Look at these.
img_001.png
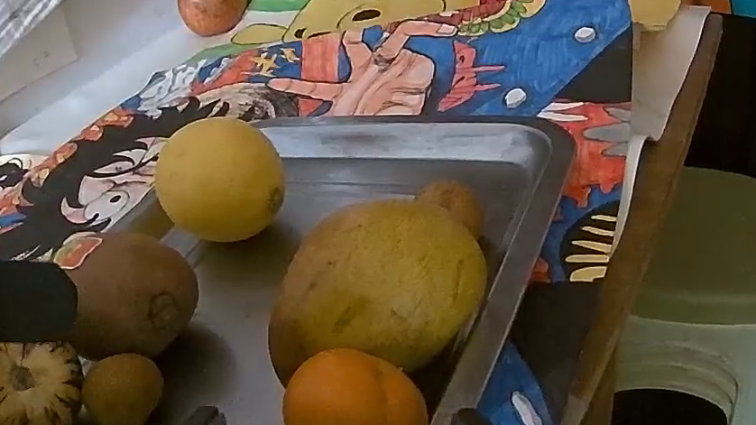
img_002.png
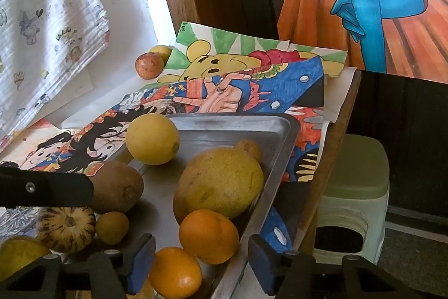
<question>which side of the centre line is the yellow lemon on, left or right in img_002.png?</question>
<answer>Left.</answer>
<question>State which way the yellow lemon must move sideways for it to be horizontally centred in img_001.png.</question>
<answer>Right.</answer>
